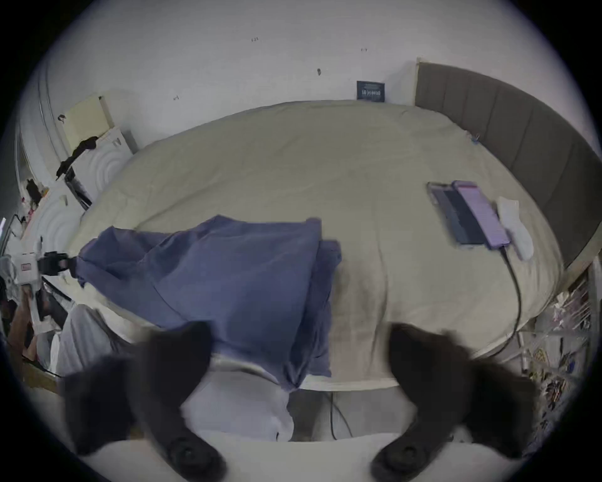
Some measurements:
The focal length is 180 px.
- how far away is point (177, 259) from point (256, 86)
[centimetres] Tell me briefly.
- The real-world distance between point (256, 86) and point (177, 259) is approximately 110.7 cm.
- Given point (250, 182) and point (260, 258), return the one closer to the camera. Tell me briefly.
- Of point (250, 182) and point (260, 258), the lower depth value goes to point (260, 258).
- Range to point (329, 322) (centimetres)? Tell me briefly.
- In this image, the depth of point (329, 322) is roughly 17.5 cm.
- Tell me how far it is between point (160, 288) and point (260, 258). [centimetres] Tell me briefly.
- The distance separating point (160, 288) and point (260, 258) is roughly 18.8 cm.
